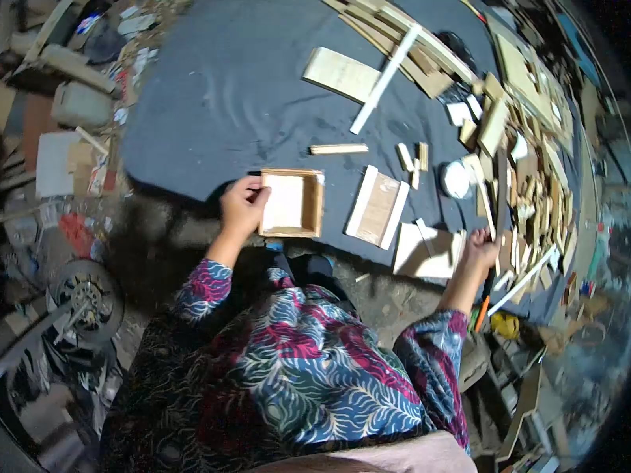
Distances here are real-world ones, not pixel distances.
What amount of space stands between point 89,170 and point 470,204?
1946 millimetres

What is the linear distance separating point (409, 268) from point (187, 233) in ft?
3.767

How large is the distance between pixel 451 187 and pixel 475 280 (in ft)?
0.788

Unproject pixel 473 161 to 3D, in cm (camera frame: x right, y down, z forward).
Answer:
(42.0, -19.4, 51.3)

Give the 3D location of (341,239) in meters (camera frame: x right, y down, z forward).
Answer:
(0.055, 0.007, 0.513)

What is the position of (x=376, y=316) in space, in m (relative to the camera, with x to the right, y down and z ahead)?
(0.394, 0.496, 1.427)

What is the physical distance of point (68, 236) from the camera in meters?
1.048

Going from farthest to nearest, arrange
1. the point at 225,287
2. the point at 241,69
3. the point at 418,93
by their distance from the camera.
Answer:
the point at 418,93
the point at 241,69
the point at 225,287

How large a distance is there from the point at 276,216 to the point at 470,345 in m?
1.696

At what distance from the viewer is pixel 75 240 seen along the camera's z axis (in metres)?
1.073

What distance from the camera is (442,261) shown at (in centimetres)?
55.7

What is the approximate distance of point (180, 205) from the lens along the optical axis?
119.3 cm

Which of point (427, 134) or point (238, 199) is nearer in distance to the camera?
point (238, 199)

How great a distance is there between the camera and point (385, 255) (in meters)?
0.535

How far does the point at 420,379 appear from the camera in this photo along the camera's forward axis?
0.914 ft

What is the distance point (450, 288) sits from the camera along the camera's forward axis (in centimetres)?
38.9

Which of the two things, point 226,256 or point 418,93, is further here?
point 418,93

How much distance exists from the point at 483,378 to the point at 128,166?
88.69 inches

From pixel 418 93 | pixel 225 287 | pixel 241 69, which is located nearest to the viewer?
pixel 225 287

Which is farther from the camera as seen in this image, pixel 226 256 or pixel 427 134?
pixel 427 134

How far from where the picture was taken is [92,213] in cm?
110.2

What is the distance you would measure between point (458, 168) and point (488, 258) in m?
0.238

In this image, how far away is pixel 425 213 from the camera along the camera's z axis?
1.743 ft
